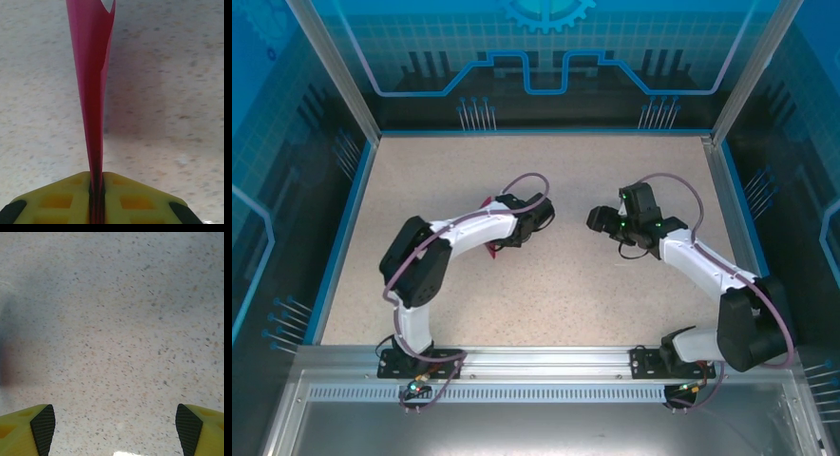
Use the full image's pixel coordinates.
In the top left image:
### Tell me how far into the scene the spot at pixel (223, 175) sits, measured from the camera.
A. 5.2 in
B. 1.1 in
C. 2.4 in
A.

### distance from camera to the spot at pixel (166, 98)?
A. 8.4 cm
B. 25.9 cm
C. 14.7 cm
C.

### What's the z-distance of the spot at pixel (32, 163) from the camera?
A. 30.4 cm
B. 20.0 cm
B.

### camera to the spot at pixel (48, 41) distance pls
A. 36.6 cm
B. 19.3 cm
B.

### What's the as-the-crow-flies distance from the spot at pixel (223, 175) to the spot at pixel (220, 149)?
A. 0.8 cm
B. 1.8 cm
B.

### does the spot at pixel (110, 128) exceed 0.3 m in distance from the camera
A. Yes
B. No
B.

